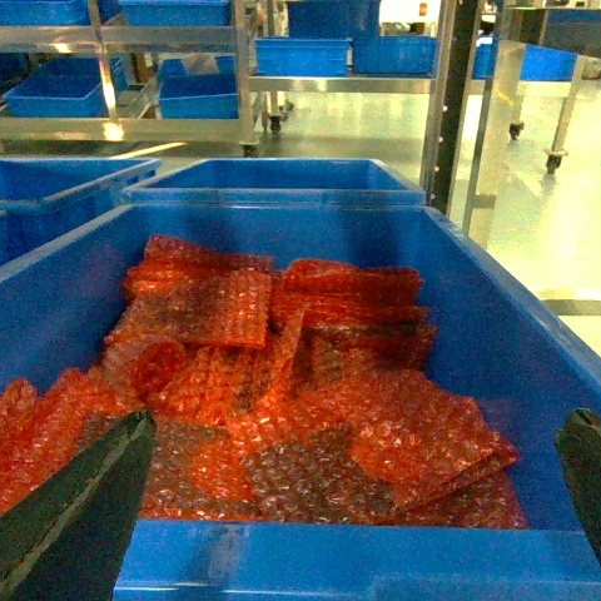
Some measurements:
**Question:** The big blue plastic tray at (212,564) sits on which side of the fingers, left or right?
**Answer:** left

